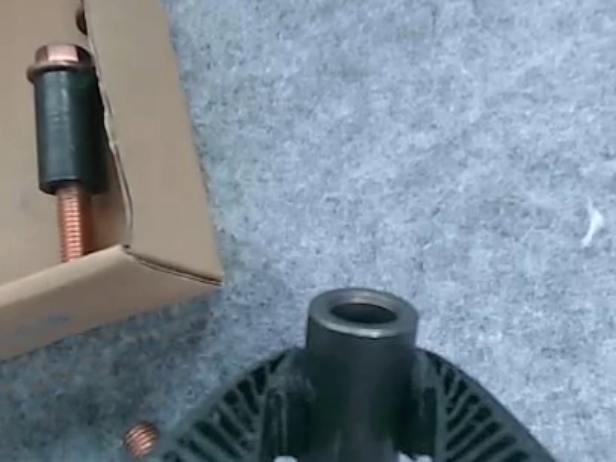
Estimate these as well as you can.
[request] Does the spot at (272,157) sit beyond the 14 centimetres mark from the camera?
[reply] yes
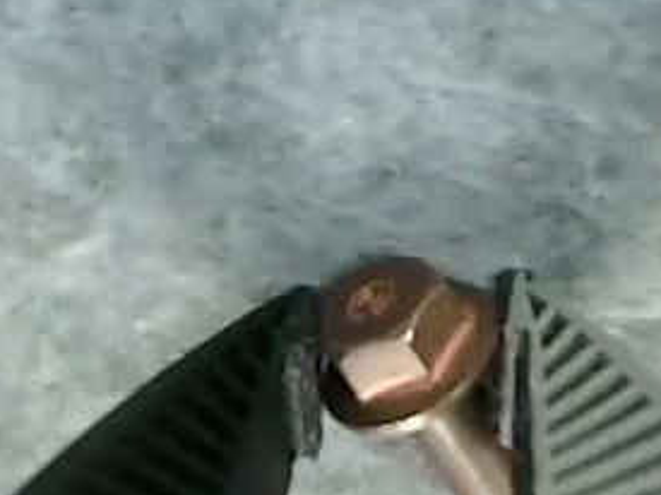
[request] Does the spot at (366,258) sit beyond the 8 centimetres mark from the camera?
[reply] yes
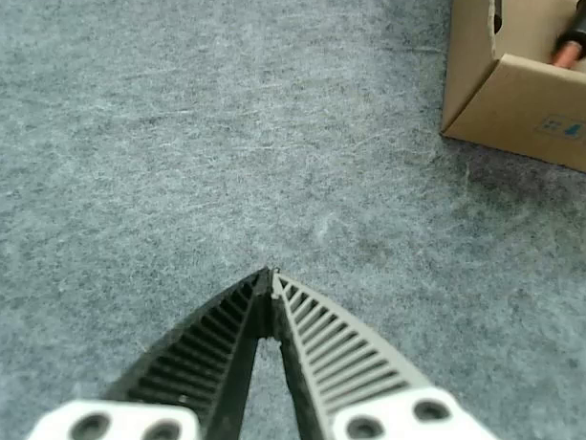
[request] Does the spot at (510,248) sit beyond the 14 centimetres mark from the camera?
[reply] yes
